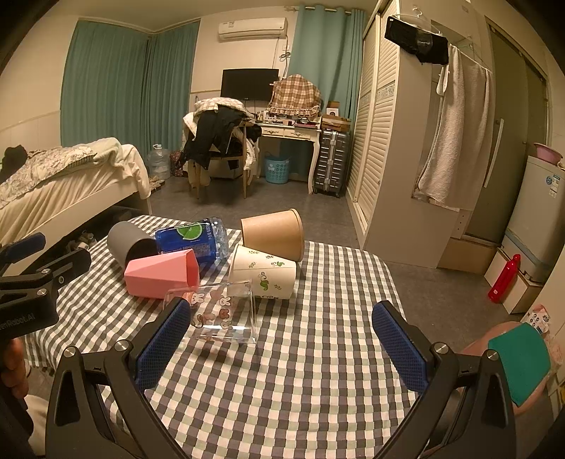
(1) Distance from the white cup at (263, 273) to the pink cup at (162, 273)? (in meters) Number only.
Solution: 0.120
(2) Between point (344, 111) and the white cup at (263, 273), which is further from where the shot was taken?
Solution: point (344, 111)
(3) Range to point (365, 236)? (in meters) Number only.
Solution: 1.266
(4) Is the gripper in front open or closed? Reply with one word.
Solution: Open
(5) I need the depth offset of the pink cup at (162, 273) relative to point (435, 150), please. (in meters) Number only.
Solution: -0.670
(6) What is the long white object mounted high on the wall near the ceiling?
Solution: An air conditioner
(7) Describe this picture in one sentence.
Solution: Several cups lie on their sides on a checkered cloth in front of a gripper, with a bed, a desk and hanging laundry in the room behind.
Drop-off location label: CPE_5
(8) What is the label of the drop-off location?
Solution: The drop-off location is labelled CPE_5.
